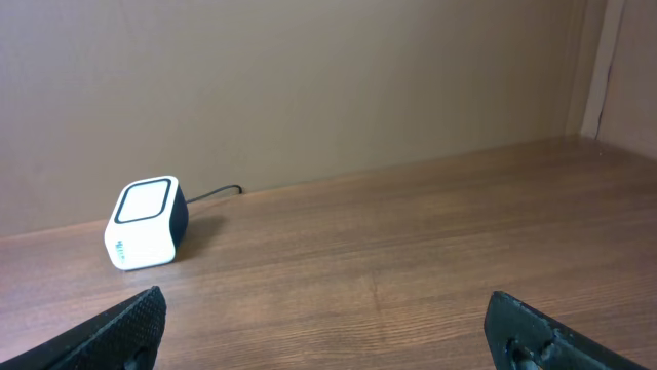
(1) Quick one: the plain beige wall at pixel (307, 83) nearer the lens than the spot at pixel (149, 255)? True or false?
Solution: false
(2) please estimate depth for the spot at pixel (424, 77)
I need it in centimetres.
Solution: about 56.9 centimetres
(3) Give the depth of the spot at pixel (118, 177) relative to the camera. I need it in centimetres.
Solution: about 60.1 centimetres
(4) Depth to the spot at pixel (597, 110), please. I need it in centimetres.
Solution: about 59.7 centimetres
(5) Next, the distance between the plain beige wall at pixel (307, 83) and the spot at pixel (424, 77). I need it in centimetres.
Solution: about 20.0 centimetres
